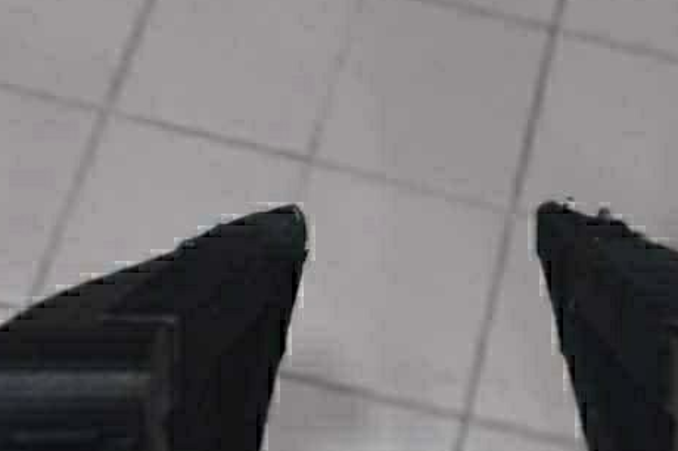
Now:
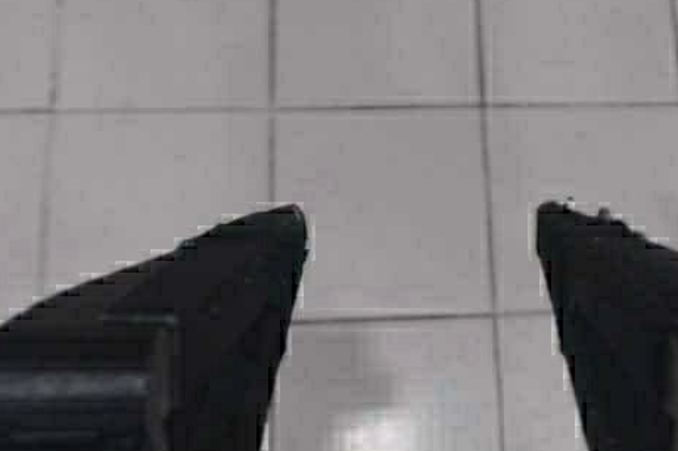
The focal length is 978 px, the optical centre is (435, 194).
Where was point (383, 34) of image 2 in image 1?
[631, 164]
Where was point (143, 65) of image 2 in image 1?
[396, 138]
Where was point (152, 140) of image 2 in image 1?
[388, 212]
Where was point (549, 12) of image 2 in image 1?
out of view
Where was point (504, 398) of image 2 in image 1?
out of view
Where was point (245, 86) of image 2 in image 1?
[487, 181]
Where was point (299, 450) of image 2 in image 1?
out of view
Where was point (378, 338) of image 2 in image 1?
out of view
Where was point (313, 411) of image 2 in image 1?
out of view
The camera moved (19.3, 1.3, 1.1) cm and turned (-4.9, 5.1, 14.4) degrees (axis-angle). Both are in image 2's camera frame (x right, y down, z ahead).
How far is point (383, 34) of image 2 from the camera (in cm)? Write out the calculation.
Same point in image 1: (631, 164)
Lens distortion: small
Corrected for the turn = (631, 164) rotated by (4.9, -5.1, -14.4) degrees = (520, 45)
Shift in x = 520 − 383 = 137 px
Pixels from centre = 520 − 435 = 85 px
Depth = (focal length × move right − pixels from centre × move ahead) ÷ shift = (978 × 19.3 − 85 × 1.1) ÷ 137 = (18875.4 − 93.5) ÷ 137 = 18781.9 ÷ 137 = 137.1 cm
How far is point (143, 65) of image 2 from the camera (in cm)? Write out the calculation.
Same point in image 1: (396, 138)
Lens distortion: small
Corrected for the turn = (396, 138) rotated by (4.9, -5.1, -14.4) degrees = (285, 76)
Shift in x = 285 − 143 = 142 px
Pixels from centre = 285 − 435 = -150 px
Depth = (focal length × move right − pixels from centre × move ahead) ÷ shift = (978 × 19.3 − (-150) × 1.1) ÷ 142 = (18875.4 − (-165)) ÷ 142 = 19040.4 ÷ 142 = 134.1 cm
